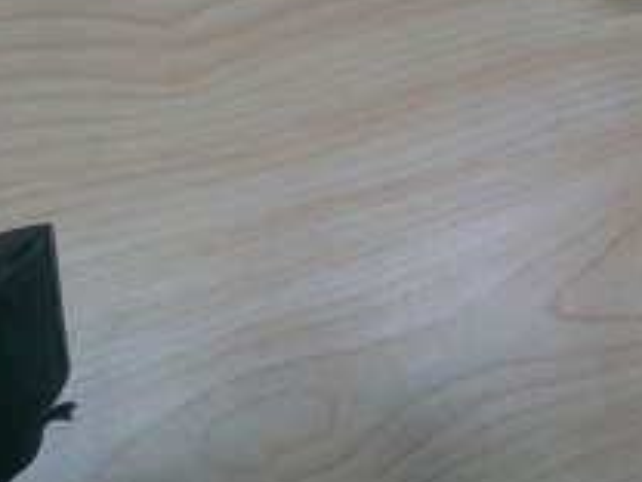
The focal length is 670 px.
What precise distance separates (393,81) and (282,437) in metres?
0.106

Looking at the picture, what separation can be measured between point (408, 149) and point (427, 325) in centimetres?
5.1

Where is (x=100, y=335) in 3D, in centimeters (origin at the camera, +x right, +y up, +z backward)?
(-4.2, -1.8, -12.9)

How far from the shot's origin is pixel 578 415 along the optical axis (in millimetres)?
130

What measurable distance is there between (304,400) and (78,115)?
0.295 ft

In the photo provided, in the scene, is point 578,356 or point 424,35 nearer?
point 578,356

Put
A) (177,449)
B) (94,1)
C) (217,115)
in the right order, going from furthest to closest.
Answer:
(94,1) > (217,115) > (177,449)

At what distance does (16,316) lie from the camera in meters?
0.077

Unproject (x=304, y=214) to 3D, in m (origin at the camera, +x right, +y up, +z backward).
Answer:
(-0.004, 0.006, -0.152)

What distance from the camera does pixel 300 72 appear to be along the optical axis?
0.598ft

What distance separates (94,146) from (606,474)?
12.9 centimetres

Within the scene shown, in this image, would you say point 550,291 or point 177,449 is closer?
point 177,449

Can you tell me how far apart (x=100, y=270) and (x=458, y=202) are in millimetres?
83

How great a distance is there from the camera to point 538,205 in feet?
0.535

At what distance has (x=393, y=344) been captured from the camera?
0.443ft

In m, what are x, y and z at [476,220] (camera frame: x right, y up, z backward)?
(0.037, 0.005, -0.157)

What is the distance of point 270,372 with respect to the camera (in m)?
0.128

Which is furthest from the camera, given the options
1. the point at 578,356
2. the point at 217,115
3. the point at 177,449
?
the point at 217,115

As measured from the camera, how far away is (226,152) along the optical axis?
0.161m

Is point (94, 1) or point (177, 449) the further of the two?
point (94, 1)

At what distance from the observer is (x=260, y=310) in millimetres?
136

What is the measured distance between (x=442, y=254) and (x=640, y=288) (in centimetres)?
4.6

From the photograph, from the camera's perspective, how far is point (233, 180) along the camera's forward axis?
0.511 feet
